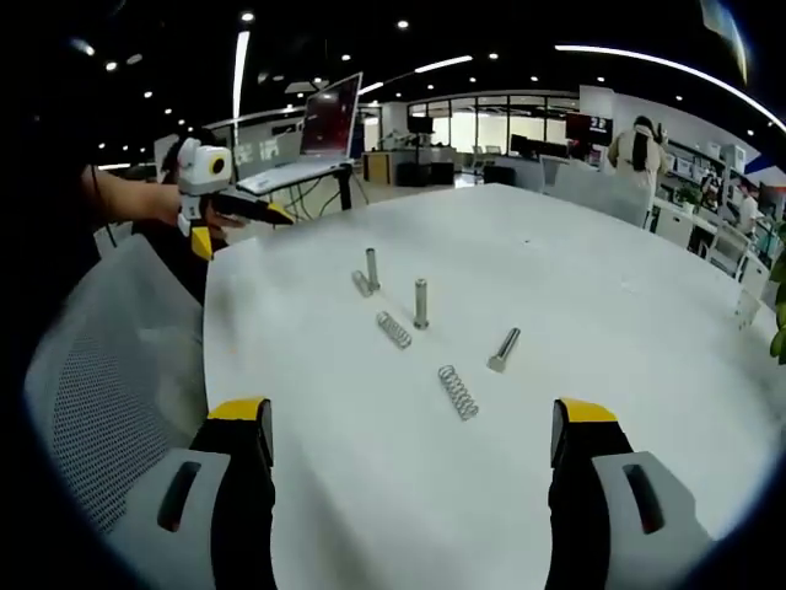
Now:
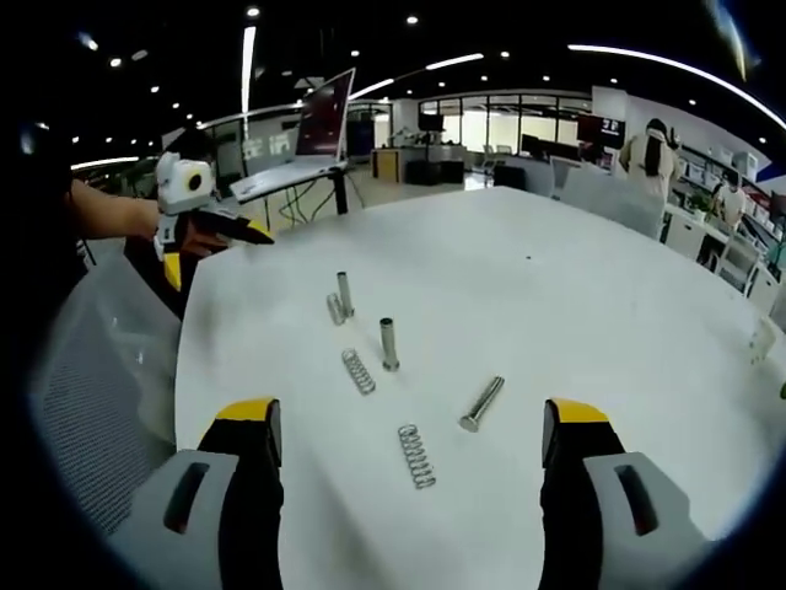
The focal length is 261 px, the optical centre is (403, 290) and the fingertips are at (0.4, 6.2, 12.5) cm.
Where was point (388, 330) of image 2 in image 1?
[422, 291]
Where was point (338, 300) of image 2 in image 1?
[364, 276]
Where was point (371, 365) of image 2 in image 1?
[405, 324]
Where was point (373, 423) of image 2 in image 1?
[414, 370]
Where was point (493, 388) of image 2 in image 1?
[512, 336]
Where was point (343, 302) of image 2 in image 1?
[369, 277]
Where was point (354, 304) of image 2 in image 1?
[378, 280]
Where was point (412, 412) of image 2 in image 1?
[446, 359]
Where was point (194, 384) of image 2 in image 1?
[221, 361]
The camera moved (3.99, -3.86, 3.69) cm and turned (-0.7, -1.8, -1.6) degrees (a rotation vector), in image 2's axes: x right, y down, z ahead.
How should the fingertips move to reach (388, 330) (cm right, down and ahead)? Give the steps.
Match in image 1: (422, 291)
Lens distortion: small
Without the rotation = (422, 291) rotated by (0.7, 1.8, 1.6) degrees = (430, 288)
Shift in x = 430 - 388 = 42 px
Pixels from centre = 430 - 403 = 27 px
Depth = (focal length * move right - pixels from centre * move ahead) / shift = (261 * 3.99 - 27 * 3.69) / 42 = (1041.39 - 99.63) / 42 = 941.76 / 42 = 22.4 cm
Right of the camera = (x - centre x) * depth / focal length = (388 - 403) * 22.4 / 261 = -1.3 cm
Down from the camera = (y - centre y) * depth / focal length = (330 - 290) * 22.4 / 261 = 3.4 cm
From the fingertips = (right, down, depth) - fingertips = (-1.3, 3.4, 22.4) - (0.4, 6.2, 12.5) = (-1.7, -2.8, 9.9) cm
Would the fingertips close on that exact spot? no
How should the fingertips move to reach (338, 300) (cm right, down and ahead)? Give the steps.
Match in image 1: (364, 276)
Lens distortion: small
Without the rotation = (364, 276) rotated by (0.7, 1.8, 1.6) degrees = (373, 272)
Shift in x = 373 - 338 = 35 px
Pixels from centre = 373 - 403 = -30 px
Depth = (focal length * move right - pixels from centre * move ahead) / shift = (261 * 3.99 - (-30) * 3.69) / 35 = (1041.39 - (-110.7)) / 35 = 1152.09 / 35 = 32.9 cm
Right of the camera ~ -8.4 cm
Down from the camera ~ 1.3 cm
From the fingertips = (right, down, depth) - fingertips = (-8.4, 1.3, 32.9) - (0.4, 6.2, 12.5) = (-8.8, -4.9, 20.4) cm
Would the fingertips close on that exact spot? no
